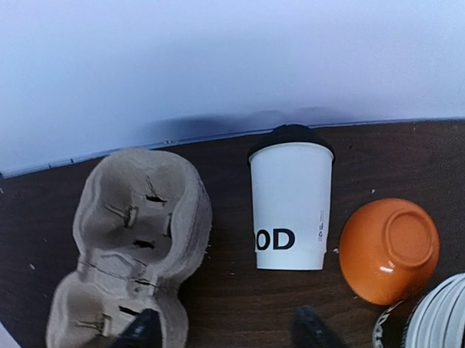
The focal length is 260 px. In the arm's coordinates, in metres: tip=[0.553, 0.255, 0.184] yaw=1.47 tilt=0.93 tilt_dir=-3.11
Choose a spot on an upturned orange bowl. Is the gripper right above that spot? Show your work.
Upturned orange bowl: at (389, 247)
Going straight down, the gripper lands at: (255, 318)
Gap right in the picture ≈ 0.125 m
Gap up in the picture ≈ 0.045 m
Picture right, in the arm's axes = (cos(yaw), sin(yaw)) = (cos(1.47), sin(1.47)) = (0.101, 0.995)
Picture up, in the arm's axes = (-sin(yaw), cos(yaw)) = (-0.995, 0.101)
Move = gap right * picture right + gap up * picture up = 0.125 * (0.101, 0.995) + 0.045 * (-0.995, 0.101) = (-0.032, 0.129) m
Goal = tip + move = (0.553, 0.255) + (-0.032, 0.129) = (0.521, 0.384) m
Length of the move = sqrt((-0.032)^2 + 0.129^2) = 0.133 m
Lined up (within 0.02 m)? 0.133 >= 0.02, so no
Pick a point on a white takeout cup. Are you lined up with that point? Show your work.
White takeout cup: at (291, 205)
Going straight down, the gripper lands at: (255, 318)
Gap right in the picture ≈ 0.038 m
Gap up in the picture ≈ 0.084 m
Picture right, in the arm's axes = (cos(yaw), sin(yaw)) = (cos(1.47), sin(1.47)) = (0.101, 0.995)
Picture up, in the arm's axes = (-sin(yaw), cos(yaw)) = (-0.995, 0.101)
Move = gap right * picture right + gap up * picture up = 0.038 * (0.101, 0.995) + 0.084 * (-0.995, 0.101) = (-0.080, 0.046) m
Goal = tip + move = (0.553, 0.255) + (-0.080, 0.046) = (0.473, 0.301) m
Length of the move = sqrt((-0.080)^2 + 0.046^2) = 0.092 m
Lined up (within 0.02 m)? 0.092 >= 0.02, so no
